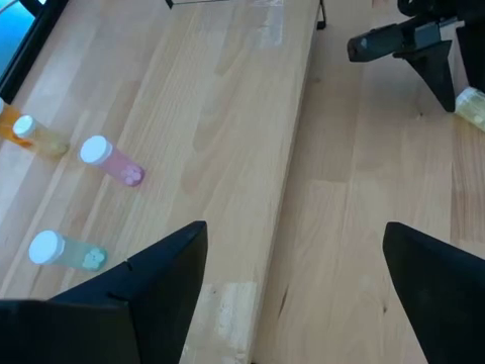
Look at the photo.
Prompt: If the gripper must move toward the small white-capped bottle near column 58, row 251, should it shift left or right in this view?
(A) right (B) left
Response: B

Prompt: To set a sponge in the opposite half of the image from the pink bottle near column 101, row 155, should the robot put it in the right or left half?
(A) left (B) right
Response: B

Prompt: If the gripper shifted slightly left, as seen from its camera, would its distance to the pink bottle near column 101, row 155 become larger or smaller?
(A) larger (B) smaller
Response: B

